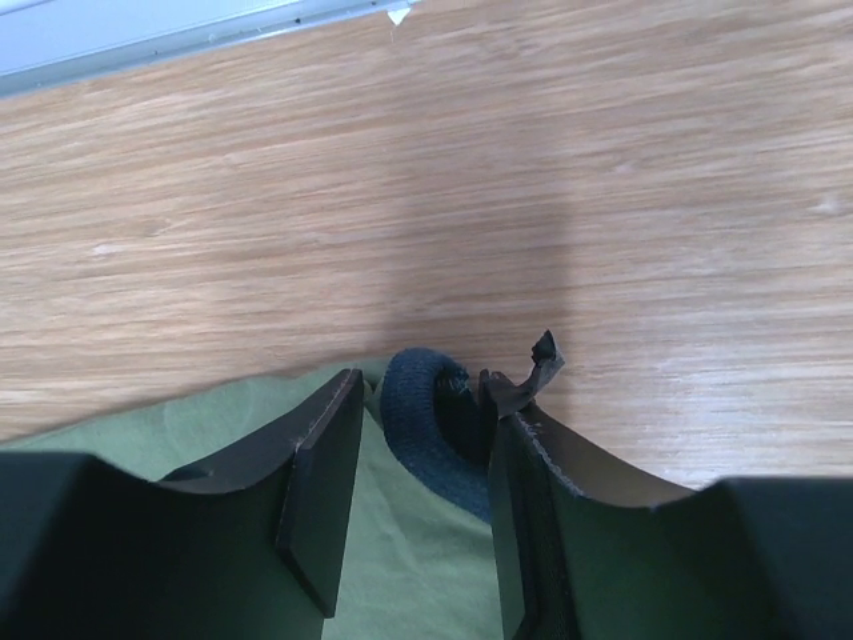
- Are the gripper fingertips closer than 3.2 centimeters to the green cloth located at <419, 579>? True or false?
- False
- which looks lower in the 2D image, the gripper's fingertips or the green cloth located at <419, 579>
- The green cloth located at <419, 579>
